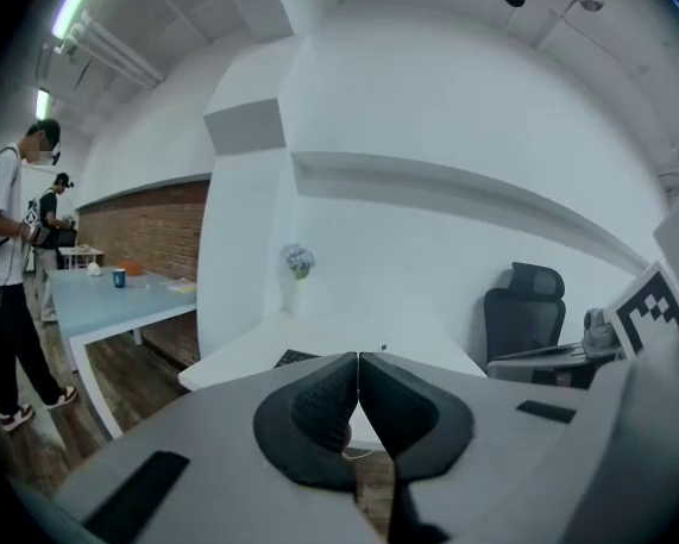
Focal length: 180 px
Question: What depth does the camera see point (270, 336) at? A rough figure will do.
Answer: Around 23 in.

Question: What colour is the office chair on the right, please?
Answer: Black or dark grey

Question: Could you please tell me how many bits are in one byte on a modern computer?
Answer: Eight bits

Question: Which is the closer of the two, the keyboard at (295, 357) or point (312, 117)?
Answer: Pretty sure it's the keyboard at (295, 357).

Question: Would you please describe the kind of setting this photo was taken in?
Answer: It is an indoor, office-like room with white walls, a section of brick wall and a wood-look floor.

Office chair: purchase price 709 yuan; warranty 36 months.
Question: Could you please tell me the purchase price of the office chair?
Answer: The purchase price of the office chair is 709 yuan.

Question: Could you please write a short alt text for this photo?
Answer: A wide-angle view past a gripper's black fingers shows a white room with tables, an office chair and people standing to the left.

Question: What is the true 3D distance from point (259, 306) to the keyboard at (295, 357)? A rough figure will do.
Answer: The distance is about 13 in.

